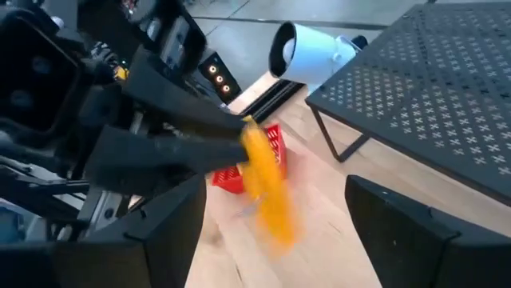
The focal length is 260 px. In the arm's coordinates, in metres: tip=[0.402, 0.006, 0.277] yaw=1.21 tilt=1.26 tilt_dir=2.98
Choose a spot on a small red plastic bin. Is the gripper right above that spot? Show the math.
Small red plastic bin: at (227, 179)
Going straight down, the gripper lands: below the picture
Offset right in the picture ≈ -0.214 m
Offset up in the picture ≈ 0.267 m
Picture right, in the arm's axes = (cos(yaw), sin(yaw)) = (cos(1.21), sin(1.21)) = (0.353, 0.936)
Picture up, in the arm's axes = (-sin(yaw), cos(yaw)) = (-0.936, 0.353)
Move = offset right * picture right + offset up * picture up = -0.214 * (0.353, 0.936) + 0.267 * (-0.936, 0.353) = (-0.325, -0.106) m
Goal = tip + move = (0.402, 0.006) + (-0.325, -0.106) = (0.077, -0.100) m
Distance to move = sqrt((-0.325)^2 + (-0.106)^2) = 0.342 m
Lined up (within 0.02 m)? 0.342 >= 0.02, so no
